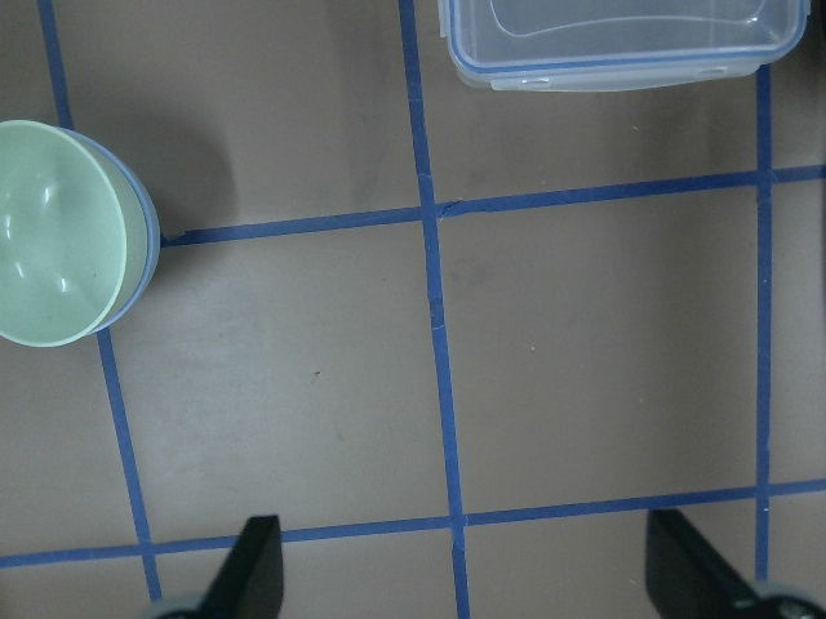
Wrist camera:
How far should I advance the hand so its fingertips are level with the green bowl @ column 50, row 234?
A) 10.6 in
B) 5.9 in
A) 10.6 in
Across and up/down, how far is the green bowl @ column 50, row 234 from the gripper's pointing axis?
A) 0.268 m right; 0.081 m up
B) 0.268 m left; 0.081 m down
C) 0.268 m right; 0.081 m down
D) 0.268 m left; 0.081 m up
D) 0.268 m left; 0.081 m up
